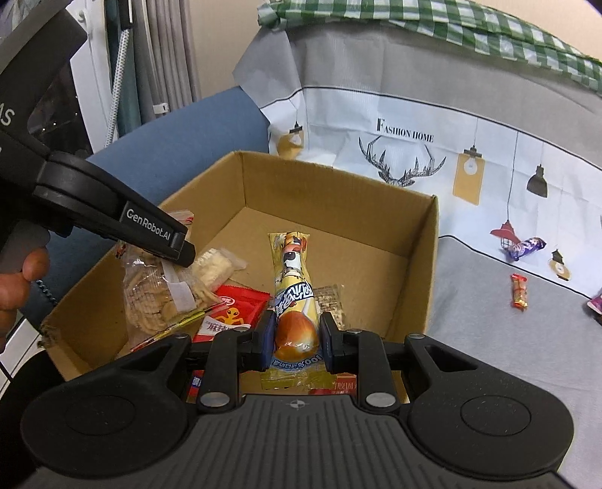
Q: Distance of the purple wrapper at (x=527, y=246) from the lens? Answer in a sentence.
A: The distance between the lens and the purple wrapper at (x=527, y=246) is 38.0 cm.
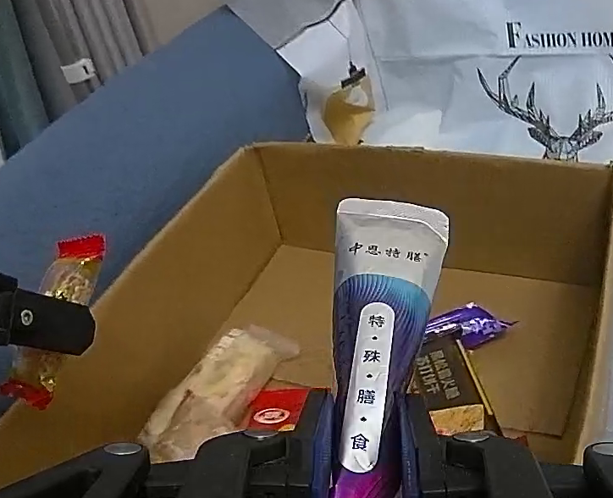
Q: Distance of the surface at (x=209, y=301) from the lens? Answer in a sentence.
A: The distance between the lens and the surface at (x=209, y=301) is 46.1 cm.
